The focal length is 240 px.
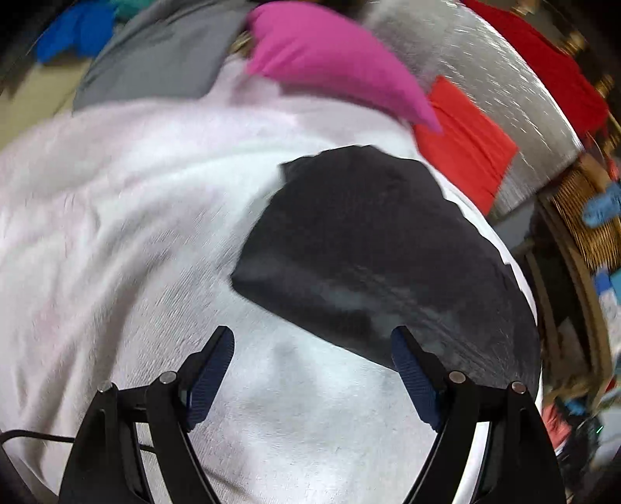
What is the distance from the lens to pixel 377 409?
0.538ft

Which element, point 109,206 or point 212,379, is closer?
point 212,379

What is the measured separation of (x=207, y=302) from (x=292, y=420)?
3.96 inches

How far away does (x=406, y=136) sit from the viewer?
437mm

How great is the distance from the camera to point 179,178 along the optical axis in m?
0.190

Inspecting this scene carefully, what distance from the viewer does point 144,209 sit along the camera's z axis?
0.160 m

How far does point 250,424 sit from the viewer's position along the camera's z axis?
0.124m

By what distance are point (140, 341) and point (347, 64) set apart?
41.0 cm

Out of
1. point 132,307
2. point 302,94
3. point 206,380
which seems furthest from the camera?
point 302,94

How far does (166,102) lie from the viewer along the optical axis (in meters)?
0.256

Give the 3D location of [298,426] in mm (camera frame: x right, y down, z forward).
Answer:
(-8, 110, 135)

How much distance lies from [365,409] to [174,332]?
0.153 m

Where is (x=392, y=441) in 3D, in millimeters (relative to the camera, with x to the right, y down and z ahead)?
(70, 150, 152)

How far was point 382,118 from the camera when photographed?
0.391 metres

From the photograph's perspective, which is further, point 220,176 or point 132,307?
point 220,176

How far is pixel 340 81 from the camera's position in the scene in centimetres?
29.3

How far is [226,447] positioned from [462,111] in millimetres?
946

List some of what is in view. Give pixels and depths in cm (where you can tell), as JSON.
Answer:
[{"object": "grey garment", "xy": [155, 65]}, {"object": "red cushion", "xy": [465, 151], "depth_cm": 56.6}, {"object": "white bedspread", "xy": [116, 232], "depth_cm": 14.0}, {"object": "silver quilted panel", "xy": [504, 89]}, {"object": "pink pillow", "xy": [333, 58]}]
